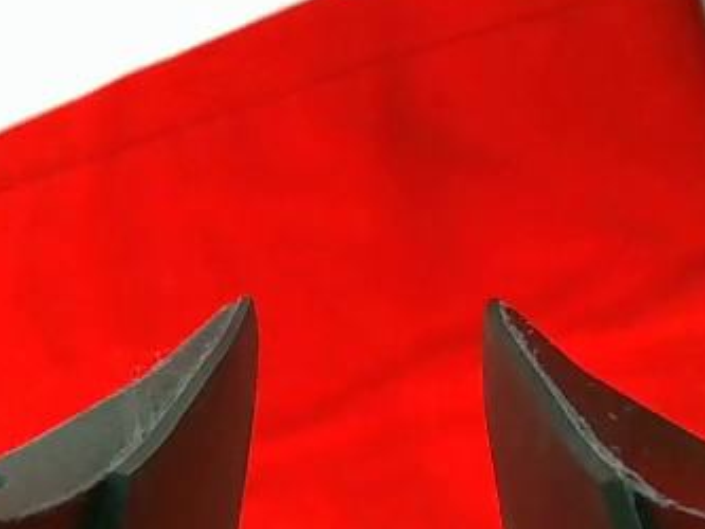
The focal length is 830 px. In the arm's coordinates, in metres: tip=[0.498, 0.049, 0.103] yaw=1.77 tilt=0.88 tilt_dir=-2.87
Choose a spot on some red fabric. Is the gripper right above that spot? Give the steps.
Red fabric: pixel (487, 119)
Going straight down, the gripper lands at: (395, 289)
Error right in the picture: about 0.026 m
Error up in the picture: about 0.047 m
Picture right, in the arm's axes = (cos(yaw), sin(yaw)) = (cos(1.77), sin(1.77)) = (-0.198, 0.980)
Picture up, in the arm's axes = (-sin(yaw), cos(yaw)) = (-0.980, -0.198)
Move = error right * picture right + error up * picture up = 0.026 * (-0.198, 0.980) + 0.047 * (-0.980, -0.198) = (-0.051, 0.016) m
Goal = tip + move = (0.498, 0.049) + (-0.051, 0.016) = (0.447, 0.065) m
Length of the move = sqrt((-0.051)^2 + 0.016^2) = 0.053 m
Lined up (within 0.02 m)? 0.053 >= 0.02, so no
